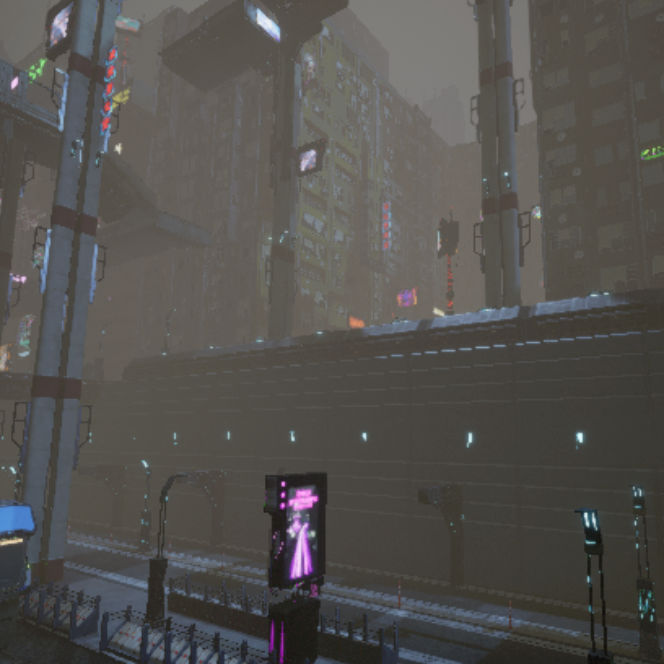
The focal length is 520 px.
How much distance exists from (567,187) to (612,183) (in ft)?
9.98

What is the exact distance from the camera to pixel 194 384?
40736 millimetres

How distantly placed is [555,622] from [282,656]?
11.5 meters

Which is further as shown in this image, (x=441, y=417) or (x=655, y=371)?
(x=441, y=417)

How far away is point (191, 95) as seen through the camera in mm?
69213

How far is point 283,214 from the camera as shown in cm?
4306

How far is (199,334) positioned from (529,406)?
43.1m

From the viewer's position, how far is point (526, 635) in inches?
720

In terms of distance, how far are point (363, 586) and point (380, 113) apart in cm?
7122

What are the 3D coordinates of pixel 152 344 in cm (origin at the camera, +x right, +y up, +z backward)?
(-2053, -158, -6261)

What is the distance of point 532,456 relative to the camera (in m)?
24.1

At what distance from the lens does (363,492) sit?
2979cm

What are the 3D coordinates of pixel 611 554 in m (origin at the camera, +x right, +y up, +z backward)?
(12.13, -9.67, -21.16)

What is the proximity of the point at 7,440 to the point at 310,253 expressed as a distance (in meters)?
38.7

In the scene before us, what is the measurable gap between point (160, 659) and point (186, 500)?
23.2 metres

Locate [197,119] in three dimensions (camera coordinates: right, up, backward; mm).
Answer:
(-15516, 24894, -64419)

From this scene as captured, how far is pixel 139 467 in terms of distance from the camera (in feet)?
142

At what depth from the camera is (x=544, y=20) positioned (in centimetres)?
3829

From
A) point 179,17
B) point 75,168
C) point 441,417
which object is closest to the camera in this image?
point 441,417

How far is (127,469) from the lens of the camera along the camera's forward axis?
4421 centimetres

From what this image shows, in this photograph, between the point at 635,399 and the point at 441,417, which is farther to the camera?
the point at 441,417

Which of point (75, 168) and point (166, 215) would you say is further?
point (166, 215)

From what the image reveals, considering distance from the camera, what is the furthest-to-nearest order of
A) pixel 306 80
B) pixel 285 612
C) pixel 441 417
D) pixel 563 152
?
1. pixel 306 80
2. pixel 563 152
3. pixel 441 417
4. pixel 285 612
